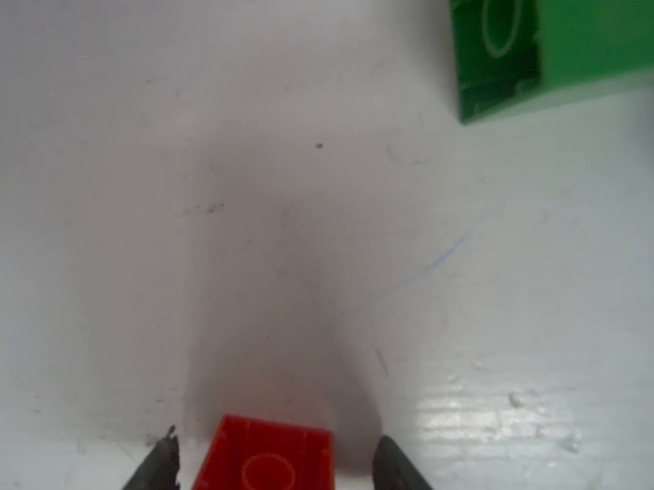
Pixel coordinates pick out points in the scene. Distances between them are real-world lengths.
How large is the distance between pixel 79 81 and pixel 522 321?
124mm

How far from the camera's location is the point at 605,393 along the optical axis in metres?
0.095

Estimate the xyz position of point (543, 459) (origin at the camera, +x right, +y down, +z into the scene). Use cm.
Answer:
(5.5, 5.2, 9.8)

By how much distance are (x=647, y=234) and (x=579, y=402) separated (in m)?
0.040

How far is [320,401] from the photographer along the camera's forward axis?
9.6cm

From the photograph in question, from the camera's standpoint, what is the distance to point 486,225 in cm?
8.9

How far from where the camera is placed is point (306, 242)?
0.293ft

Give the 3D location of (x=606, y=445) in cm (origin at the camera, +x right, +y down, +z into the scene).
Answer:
(6.8, 4.7, 9.8)

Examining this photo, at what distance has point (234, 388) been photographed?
0.095 m

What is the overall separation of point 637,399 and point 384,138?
8.4 cm

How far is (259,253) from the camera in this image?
0.294ft

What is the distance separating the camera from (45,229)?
0.286ft

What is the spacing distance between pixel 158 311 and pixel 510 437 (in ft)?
0.323

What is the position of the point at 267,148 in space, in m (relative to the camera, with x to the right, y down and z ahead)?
(-0.015, -0.022, 0.086)

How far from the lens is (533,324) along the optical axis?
0.093 metres

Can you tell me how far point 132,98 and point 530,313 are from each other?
0.361ft

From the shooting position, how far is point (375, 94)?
3.32 inches
